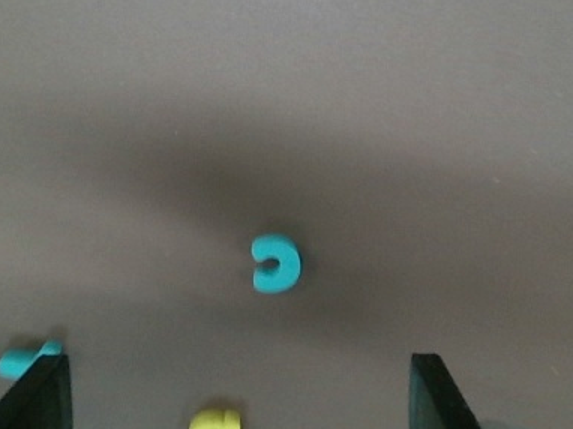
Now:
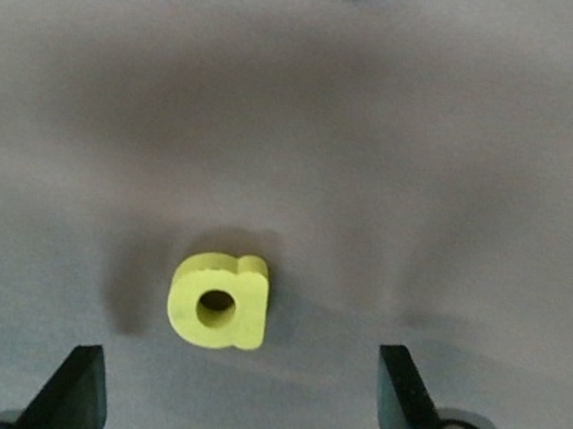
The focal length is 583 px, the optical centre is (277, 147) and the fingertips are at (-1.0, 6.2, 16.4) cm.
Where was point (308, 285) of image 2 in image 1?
[264, 426]
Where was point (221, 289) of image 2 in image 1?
out of view
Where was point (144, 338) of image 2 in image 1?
out of view
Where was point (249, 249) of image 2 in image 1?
[230, 406]
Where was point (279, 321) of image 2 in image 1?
out of view
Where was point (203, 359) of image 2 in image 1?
out of view
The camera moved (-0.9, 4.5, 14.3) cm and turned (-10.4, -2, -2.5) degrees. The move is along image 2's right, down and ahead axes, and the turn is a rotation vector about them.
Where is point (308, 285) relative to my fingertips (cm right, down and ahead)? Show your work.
In image 1: (264, 426)
Lens distortion: small
Without the rotation = (264, 426) rotated by (10.4, 2, 2.5) degrees = (275, 305)
Shift in x = 275 - 308 = -33 px
Pixels from centre = 275 - 277 = -2 px
Depth = (focal length * move right - pixels from centre * move ahead) / shift = (583 * (-0.9) - (-2) * 14.3) / (-33) = (-524.7 - (-28.6)) / (-33) = -496.1 / (-33) = 15.0 cm
Right of the camera = (x - centre x) * depth / focal length = (308 - 277) * 15.0 / 583 = 0.8 cm
Down from the camera = (y - centre y) * depth / focal length = (285 - 147) * 15.0 / 583 = 3.6 cm
Offset = (right, down, depth) - fingertips = (0.8, 3.6, 15.0) - (-1.0, 6.2, 16.4) = (1.8, -2.6, -1.4) cm
Would closing now pinch that exact spot? no
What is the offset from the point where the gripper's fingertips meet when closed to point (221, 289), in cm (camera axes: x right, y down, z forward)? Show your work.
In image 1: out of view, so can't triangulate
Estimated depth: about 14.6 cm
Right of the camera = (x - centre x) * depth / focal length = (221 - 277) * 14.6 / 583 = -1.4 cm
Down from the camera = (y - centre y) * depth / focal length = (289 - 147) * 14.6 / 583 = 3.6 cm
Offset = (right, down, depth) - fingertips = (-1.4, 3.6, 14.6) - (-1.0, 6.2, 16.4) = (-0.4, -2.6, -1.8) cm
Would closing now pinch that exact spot? no
